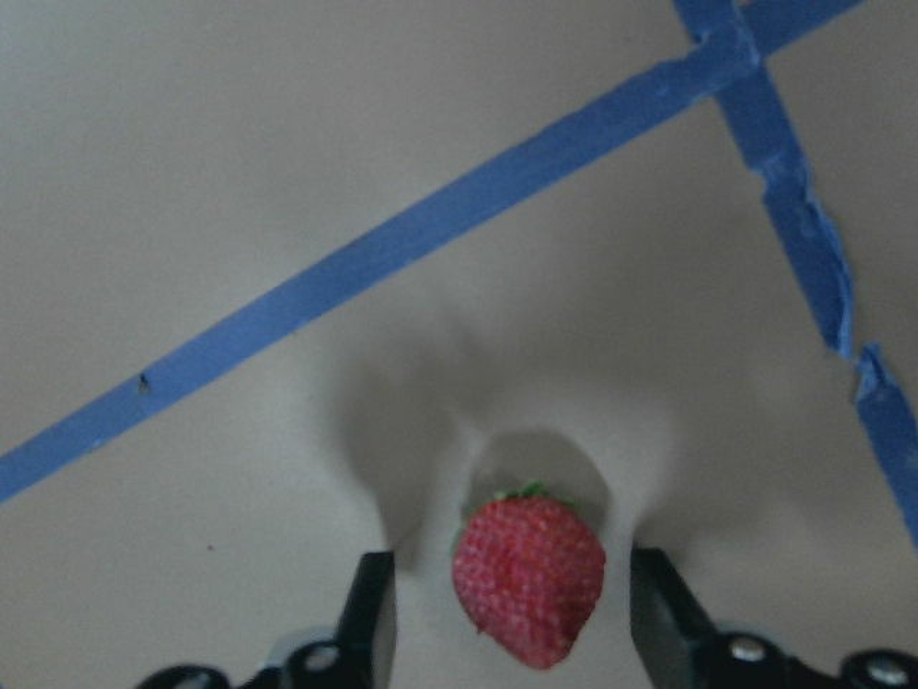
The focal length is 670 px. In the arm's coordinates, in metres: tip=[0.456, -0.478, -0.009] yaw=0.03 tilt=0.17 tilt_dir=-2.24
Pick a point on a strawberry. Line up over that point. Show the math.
Strawberry: pixel (527, 560)
Going straight down, the gripper lands at: (511, 586)
Error right in the image ≈ 0.004 m
Error up in the image ≈ 0.018 m
Image right, in the arm's axes = (cos(yaw), sin(yaw)) = (cos(0.03), sin(0.03)) = (1.000, 0.030)
Image up, in the arm's axes = (-sin(yaw), cos(yaw)) = (-0.030, 1.000)
Move = error right × image right + error up × image up = 0.004 × (1.000, 0.030) + 0.018 × (-0.030, 1.000) = (0.003, 0.018) m
New position = tip + move = (0.456, -0.478) + (0.003, 0.018) = (0.459, -0.460) m
Distance to move = √(0.003² + 0.018²) = 0.018 m
Already lined up (within 0.02 m)? 0.018 < 0.02, so yes
